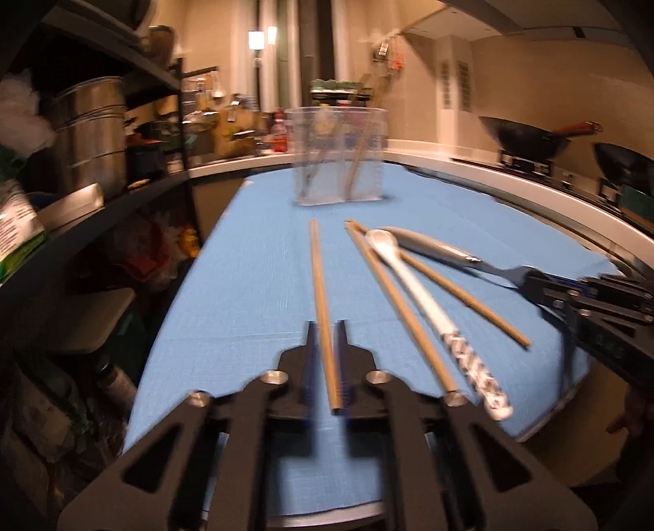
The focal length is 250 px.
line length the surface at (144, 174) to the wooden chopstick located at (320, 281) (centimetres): 79
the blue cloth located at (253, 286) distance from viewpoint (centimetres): 18
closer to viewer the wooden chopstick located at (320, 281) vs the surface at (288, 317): surface at (288, 317)
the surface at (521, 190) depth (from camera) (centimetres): 39
